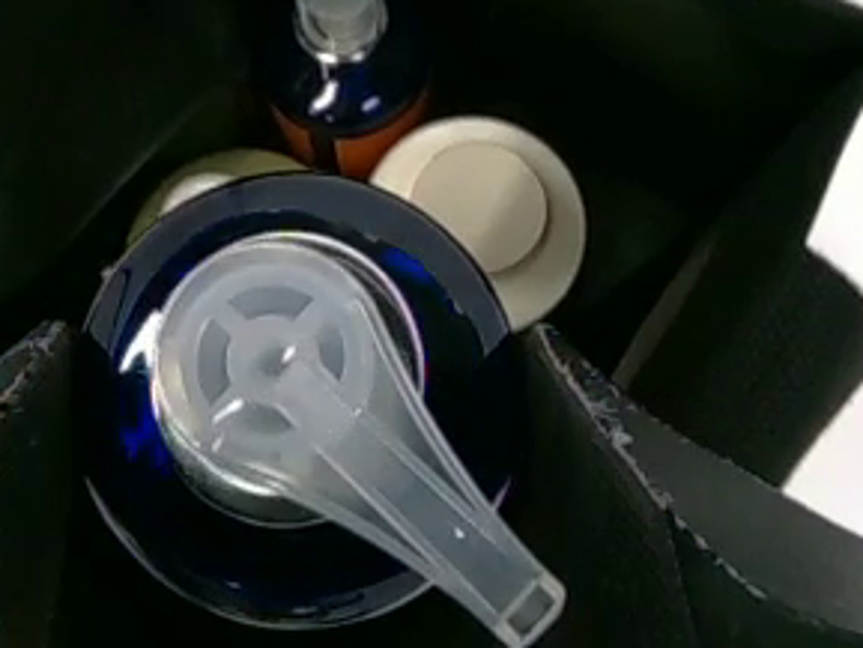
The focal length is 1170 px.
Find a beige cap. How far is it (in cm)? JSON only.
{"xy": [479, 174], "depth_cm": 34.5}
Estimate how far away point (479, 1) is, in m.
0.35
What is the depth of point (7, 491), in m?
0.11
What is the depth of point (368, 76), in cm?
36.0
